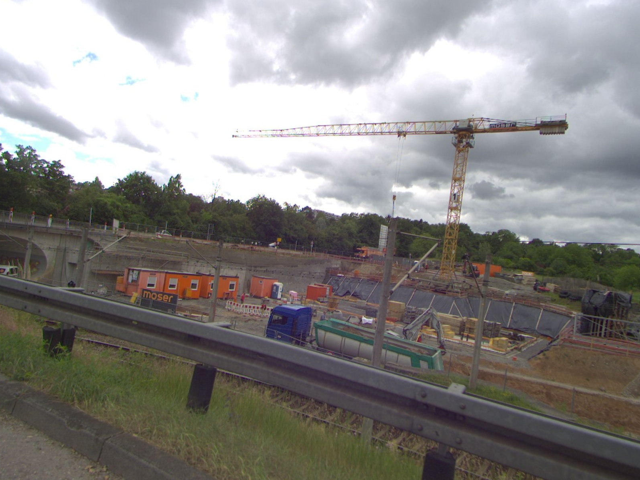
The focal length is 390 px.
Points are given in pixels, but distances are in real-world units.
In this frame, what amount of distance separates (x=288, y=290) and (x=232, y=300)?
64.1 feet

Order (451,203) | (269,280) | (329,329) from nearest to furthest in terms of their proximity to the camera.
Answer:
1. (329,329)
2. (269,280)
3. (451,203)

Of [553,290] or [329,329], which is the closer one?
[329,329]

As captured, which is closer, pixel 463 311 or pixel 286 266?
pixel 463 311

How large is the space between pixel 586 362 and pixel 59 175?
70.8 metres

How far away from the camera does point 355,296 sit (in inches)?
2791

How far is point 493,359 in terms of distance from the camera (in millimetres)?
35664

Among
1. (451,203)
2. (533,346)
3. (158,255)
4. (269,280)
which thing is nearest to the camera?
(533,346)

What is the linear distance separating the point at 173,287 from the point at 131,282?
21.2 ft

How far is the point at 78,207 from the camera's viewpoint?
2298 inches

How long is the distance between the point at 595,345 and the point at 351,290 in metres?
42.0

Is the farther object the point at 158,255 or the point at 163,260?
the point at 158,255

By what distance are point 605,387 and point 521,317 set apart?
27.1 m

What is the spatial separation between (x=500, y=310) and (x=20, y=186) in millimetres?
69844

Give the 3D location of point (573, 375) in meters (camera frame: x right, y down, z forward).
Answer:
(21.40, 10.98, 33.26)

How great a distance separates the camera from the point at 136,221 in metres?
66.4

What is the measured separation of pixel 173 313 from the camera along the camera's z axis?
3439 centimetres

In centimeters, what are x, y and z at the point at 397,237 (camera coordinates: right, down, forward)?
(193, -4, 991)

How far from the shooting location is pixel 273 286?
57536 mm

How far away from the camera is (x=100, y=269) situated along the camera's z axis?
42377 millimetres

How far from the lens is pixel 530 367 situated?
1351 inches

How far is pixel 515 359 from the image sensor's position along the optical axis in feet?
117

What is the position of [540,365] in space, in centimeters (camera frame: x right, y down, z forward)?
(1916, 1053, 3426)
